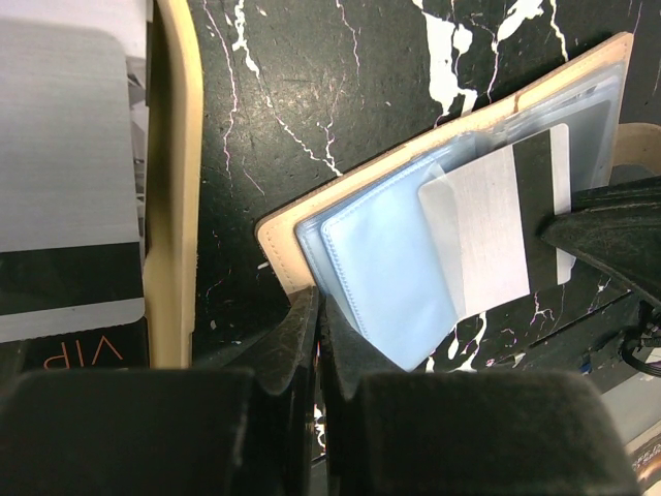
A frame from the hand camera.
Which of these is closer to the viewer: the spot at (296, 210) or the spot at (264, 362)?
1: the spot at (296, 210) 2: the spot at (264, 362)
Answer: 2
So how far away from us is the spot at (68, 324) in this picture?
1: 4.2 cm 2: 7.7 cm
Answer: 2
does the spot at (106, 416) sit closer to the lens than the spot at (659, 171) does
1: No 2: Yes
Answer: 2
